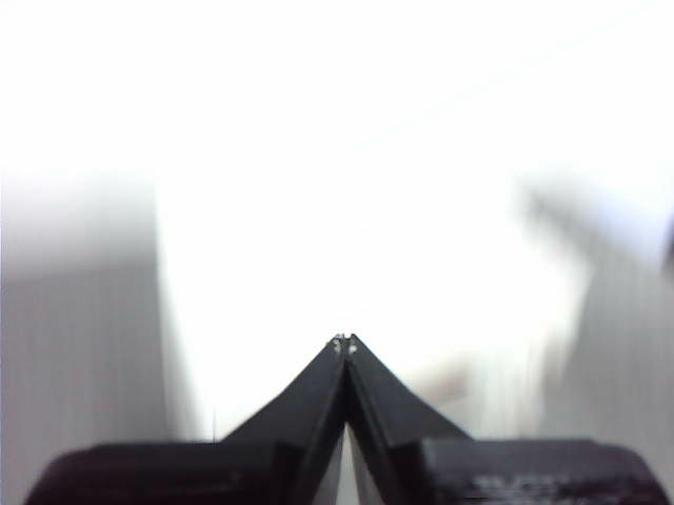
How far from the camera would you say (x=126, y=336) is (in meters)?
0.561

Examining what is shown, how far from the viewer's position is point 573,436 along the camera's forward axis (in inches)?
22.49

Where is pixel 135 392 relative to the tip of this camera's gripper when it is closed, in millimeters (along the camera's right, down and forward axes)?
(-222, 119, 385)

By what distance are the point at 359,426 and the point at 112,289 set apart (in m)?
0.598

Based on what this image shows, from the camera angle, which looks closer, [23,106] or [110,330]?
[110,330]

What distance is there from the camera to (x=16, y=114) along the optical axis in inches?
24.03

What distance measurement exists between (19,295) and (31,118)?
22.9 centimetres

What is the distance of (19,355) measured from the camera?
0.517m

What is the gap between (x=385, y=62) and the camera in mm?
715

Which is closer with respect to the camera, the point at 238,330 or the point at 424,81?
the point at 238,330

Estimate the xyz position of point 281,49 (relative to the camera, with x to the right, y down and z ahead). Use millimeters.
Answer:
(-85, -273, 644)

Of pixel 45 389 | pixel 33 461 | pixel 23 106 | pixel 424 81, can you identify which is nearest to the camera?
pixel 33 461

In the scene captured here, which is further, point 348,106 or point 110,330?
point 348,106

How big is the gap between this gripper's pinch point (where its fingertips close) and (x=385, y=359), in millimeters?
268

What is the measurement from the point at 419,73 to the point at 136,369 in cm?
57.9

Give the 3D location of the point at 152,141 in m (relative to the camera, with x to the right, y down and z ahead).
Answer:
(-0.281, -0.163, 0.701)

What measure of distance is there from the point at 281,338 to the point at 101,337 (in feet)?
0.998

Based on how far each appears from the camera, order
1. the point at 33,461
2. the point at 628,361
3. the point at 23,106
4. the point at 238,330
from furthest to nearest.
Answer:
the point at 628,361 > the point at 23,106 > the point at 33,461 > the point at 238,330

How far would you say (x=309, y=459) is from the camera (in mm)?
76

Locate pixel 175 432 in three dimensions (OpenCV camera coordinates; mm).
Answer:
(-170, 181, 482)

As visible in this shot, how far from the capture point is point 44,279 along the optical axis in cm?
60.7

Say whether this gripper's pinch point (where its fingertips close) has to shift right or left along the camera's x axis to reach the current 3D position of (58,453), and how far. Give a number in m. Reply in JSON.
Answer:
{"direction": "left", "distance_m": 0.269}

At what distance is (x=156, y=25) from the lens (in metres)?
0.609

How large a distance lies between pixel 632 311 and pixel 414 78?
50.4 cm

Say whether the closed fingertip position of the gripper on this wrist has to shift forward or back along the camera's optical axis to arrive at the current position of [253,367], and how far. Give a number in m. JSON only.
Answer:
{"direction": "forward", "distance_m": 0.214}

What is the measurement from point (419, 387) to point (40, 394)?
383 millimetres

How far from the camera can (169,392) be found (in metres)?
0.502
